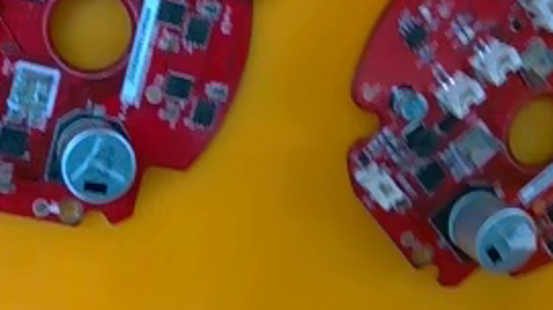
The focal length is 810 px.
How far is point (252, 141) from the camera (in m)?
0.198
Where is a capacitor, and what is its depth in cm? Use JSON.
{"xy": [498, 237], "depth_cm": 18.7}
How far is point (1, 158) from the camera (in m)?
0.181
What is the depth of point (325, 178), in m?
0.203
